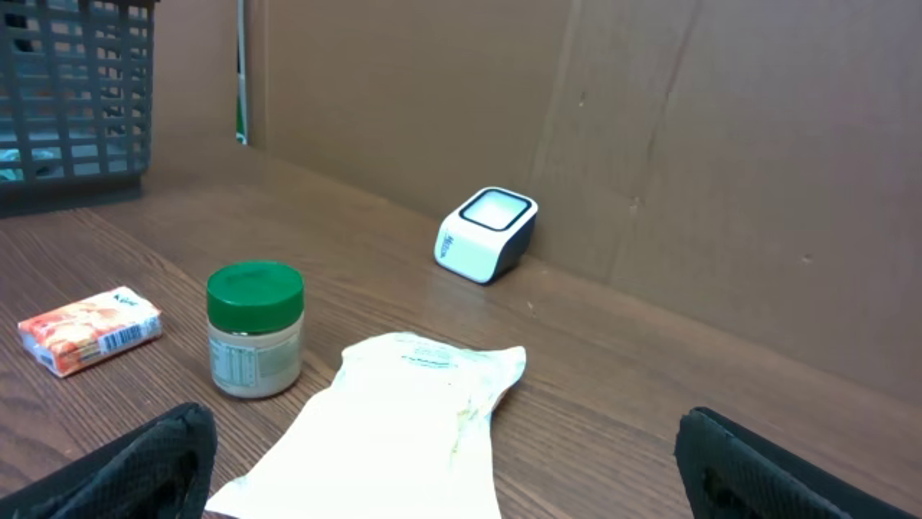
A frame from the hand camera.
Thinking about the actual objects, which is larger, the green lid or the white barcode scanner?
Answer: the white barcode scanner
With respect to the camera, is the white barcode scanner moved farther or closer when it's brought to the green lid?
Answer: closer
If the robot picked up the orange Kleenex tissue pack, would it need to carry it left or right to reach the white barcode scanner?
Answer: right
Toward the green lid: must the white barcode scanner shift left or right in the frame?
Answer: left
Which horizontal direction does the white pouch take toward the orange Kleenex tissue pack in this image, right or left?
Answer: left
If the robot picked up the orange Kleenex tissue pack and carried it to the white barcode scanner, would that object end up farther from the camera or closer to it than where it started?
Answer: farther
